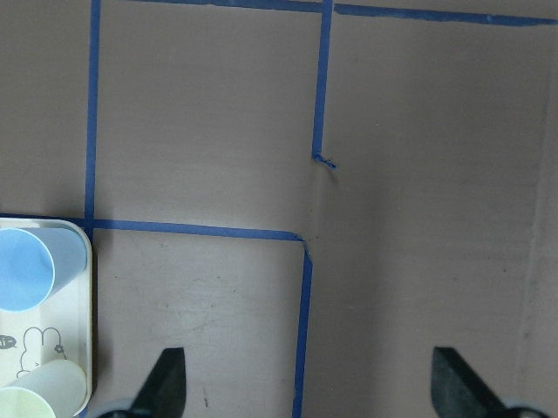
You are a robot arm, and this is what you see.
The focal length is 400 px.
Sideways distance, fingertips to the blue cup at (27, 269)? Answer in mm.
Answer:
My estimate is 278 mm to the left.
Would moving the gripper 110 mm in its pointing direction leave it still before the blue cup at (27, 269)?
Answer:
Yes
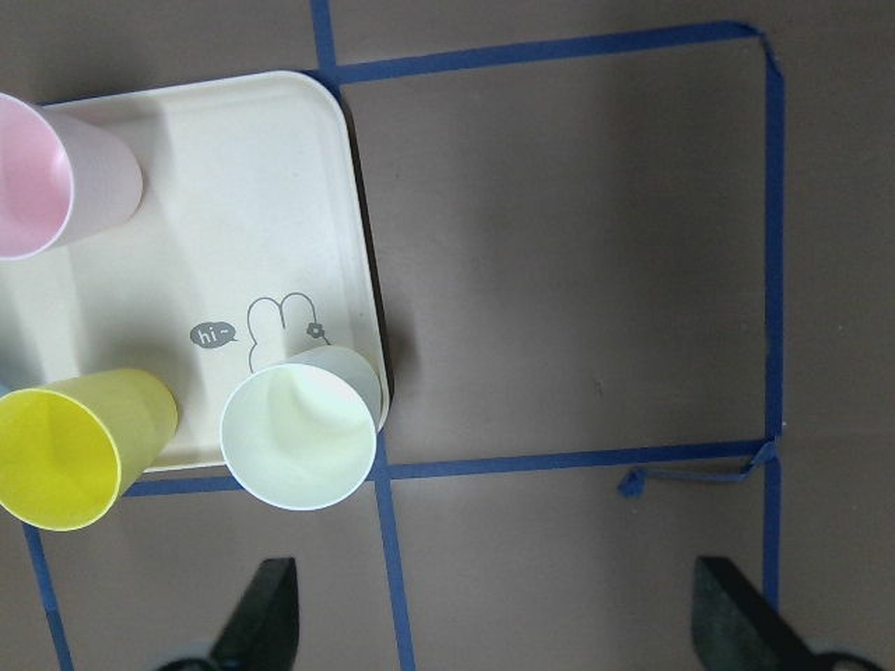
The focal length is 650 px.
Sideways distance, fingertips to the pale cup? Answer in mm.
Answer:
My estimate is 100 mm to the left.
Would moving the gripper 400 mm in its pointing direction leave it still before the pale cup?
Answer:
No
